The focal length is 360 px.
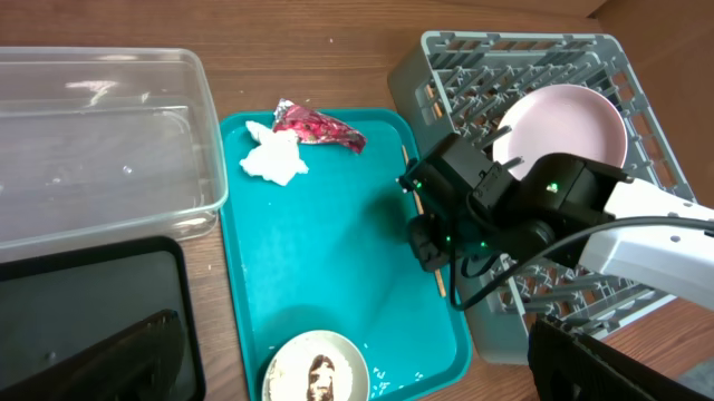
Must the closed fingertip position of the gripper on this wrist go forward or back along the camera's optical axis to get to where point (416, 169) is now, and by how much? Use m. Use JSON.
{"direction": "forward", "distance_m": 0.251}

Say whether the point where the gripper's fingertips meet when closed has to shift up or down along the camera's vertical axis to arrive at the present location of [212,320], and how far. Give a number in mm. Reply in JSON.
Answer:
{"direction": "down", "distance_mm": 104}

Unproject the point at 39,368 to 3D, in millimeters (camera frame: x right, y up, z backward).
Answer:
(-310, -163, -350)

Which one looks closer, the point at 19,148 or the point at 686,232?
the point at 686,232

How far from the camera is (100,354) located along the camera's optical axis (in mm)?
67

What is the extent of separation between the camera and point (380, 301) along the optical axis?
0.496 meters

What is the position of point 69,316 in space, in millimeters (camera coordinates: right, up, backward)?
(-297, -119, -370)

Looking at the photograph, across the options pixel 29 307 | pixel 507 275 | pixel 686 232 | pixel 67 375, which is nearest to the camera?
pixel 67 375

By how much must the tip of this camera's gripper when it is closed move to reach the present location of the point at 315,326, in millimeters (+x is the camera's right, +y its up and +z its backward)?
(-53, -125, -361)

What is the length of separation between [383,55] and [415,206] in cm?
27.8

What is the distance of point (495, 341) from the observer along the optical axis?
499mm

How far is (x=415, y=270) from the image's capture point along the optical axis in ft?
1.735

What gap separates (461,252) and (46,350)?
0.432 m

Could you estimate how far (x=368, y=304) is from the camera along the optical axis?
489mm

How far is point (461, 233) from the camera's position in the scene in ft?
1.197

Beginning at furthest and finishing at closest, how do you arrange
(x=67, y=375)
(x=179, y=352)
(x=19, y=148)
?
(x=19, y=148) → (x=179, y=352) → (x=67, y=375)

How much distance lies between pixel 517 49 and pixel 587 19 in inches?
17.20

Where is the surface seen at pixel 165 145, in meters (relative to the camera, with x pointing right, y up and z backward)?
(-0.242, 0.071, -0.454)

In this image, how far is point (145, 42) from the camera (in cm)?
48.8

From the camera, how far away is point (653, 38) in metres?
0.824

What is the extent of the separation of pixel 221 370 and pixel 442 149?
1.115 feet

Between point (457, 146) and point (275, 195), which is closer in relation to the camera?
point (457, 146)

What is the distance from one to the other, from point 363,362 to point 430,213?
0.196m

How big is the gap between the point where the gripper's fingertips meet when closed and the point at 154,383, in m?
0.048

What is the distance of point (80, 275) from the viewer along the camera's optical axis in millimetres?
383

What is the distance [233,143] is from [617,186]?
16.78 inches

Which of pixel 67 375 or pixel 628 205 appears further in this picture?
pixel 628 205
